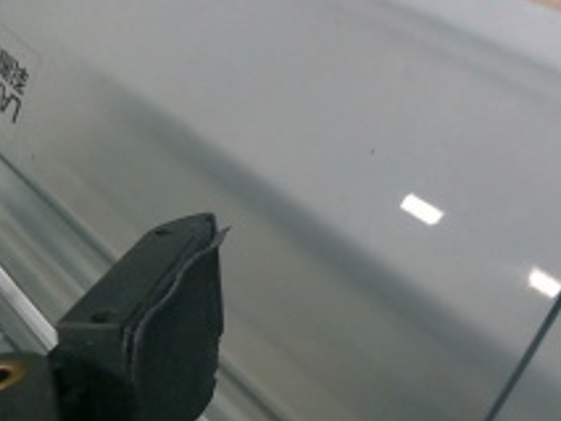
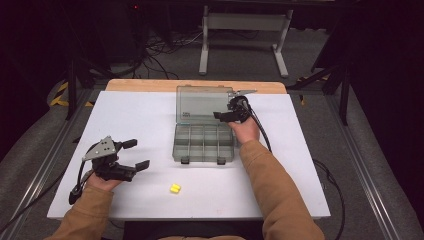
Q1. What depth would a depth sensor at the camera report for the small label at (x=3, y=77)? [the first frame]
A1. About 0.252 m

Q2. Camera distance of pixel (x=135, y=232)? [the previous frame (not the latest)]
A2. About 0.185 m

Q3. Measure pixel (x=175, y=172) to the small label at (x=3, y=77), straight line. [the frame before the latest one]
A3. About 0.104 m

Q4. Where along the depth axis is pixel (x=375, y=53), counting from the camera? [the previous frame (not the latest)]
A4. About 0.209 m

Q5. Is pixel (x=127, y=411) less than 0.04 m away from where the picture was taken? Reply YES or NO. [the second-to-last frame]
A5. NO

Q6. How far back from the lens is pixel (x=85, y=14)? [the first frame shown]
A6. About 0.269 m

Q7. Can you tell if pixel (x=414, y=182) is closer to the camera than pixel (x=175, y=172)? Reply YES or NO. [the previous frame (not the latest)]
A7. YES

